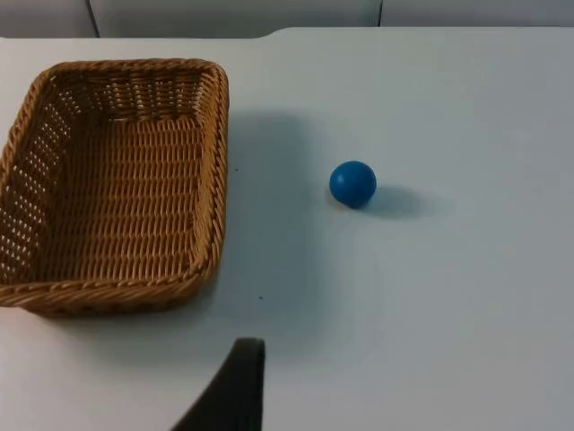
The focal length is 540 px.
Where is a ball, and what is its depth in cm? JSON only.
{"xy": [352, 184], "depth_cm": 49.5}
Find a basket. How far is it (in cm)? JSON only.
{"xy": [216, 171], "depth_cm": 46.6}
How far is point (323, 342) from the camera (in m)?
0.429
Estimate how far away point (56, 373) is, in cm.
41.9
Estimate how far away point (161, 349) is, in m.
0.430
